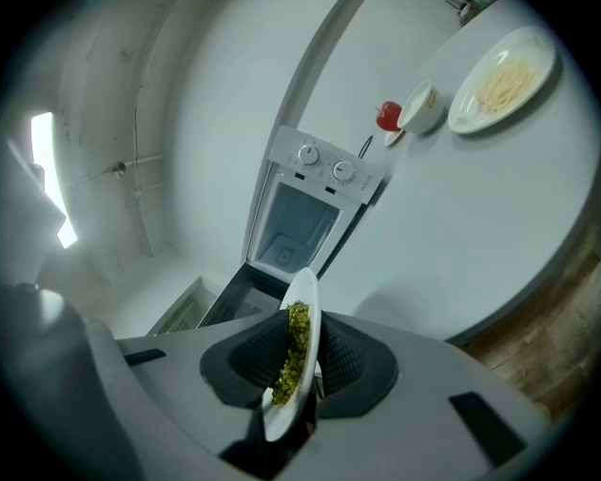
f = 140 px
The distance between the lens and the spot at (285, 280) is 48 centimetres.
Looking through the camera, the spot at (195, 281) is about 205 centimetres away.
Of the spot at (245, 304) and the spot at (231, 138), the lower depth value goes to the spot at (245, 304).
